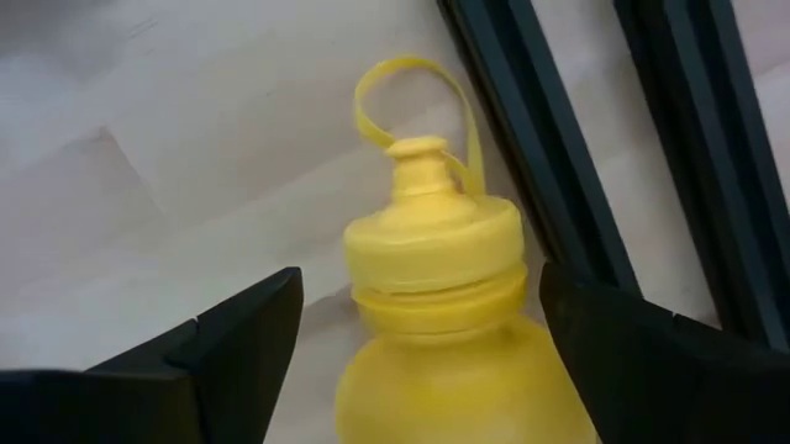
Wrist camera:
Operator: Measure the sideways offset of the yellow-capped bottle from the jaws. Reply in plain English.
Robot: Something like 0.6 cm to the right.
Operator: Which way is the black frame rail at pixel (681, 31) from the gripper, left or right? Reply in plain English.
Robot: That's right.
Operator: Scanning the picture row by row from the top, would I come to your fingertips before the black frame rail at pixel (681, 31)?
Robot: No.
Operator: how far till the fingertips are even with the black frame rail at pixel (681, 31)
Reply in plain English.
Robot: Estimated 3.8 cm.
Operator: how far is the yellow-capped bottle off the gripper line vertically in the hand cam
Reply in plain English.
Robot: Target offset 1.7 cm down.
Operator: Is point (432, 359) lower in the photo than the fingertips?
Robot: Yes.
